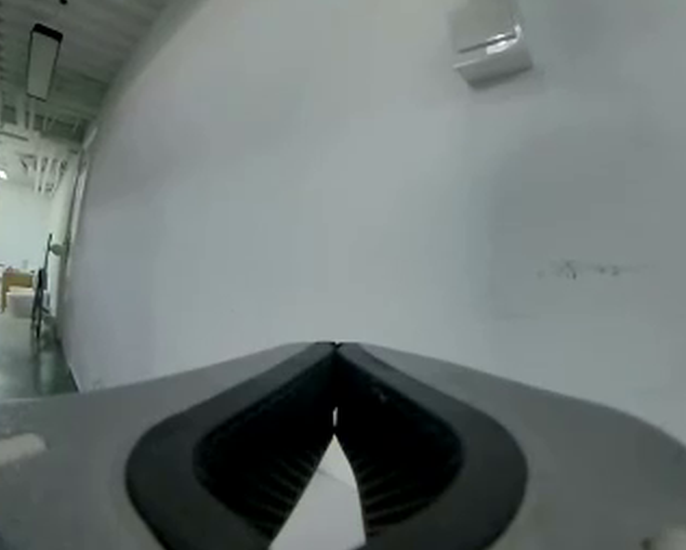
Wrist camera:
So how far away from us is the spot at x=100, y=100 in this picture?
Options: 247 cm | 133 cm
247 cm
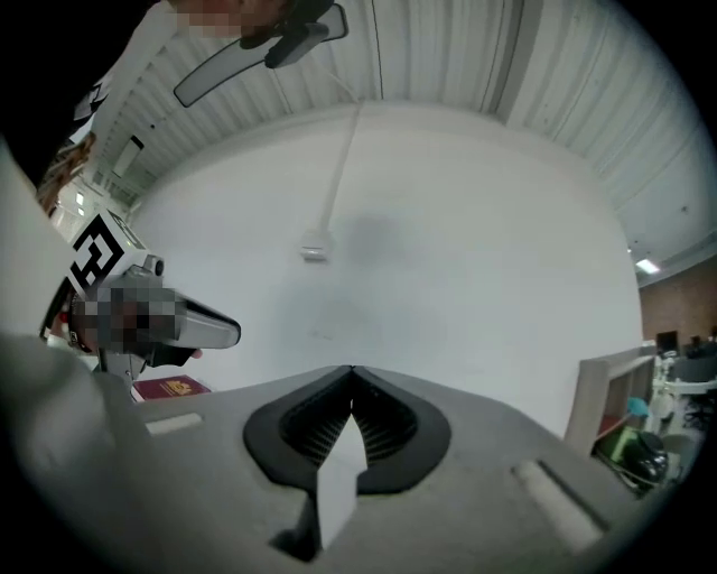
So how far away from us is the spot at x=219, y=364 in this picture?
Options: 70 cm | 46 cm
46 cm
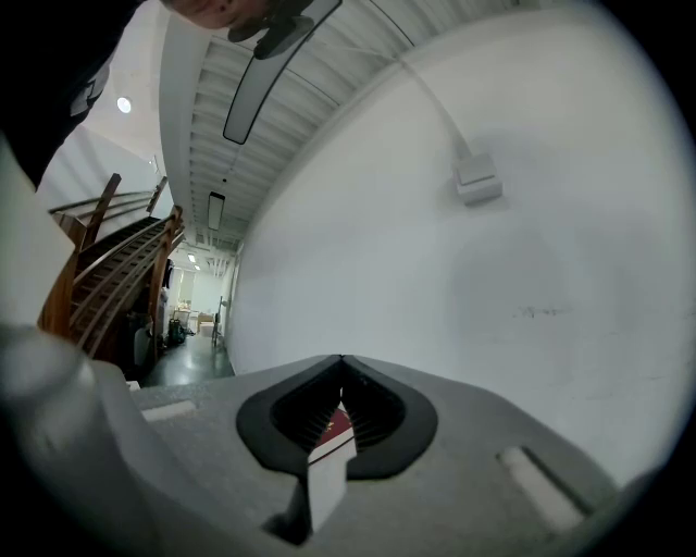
So how far away from us is the spot at x=406, y=319 in this picture?
Options: 34 cm | 7 cm | 20 cm | 12 cm
34 cm
